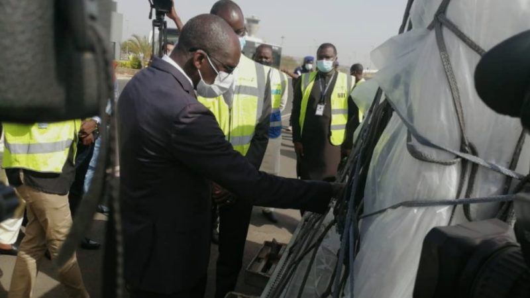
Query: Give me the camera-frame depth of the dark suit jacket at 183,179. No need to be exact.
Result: 7 ft
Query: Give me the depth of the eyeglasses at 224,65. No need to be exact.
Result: 7 ft
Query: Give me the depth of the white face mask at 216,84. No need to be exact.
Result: 8 ft
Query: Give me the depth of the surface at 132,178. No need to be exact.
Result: 7 ft
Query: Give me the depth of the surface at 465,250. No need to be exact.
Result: 5 ft
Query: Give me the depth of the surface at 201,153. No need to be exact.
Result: 7 ft
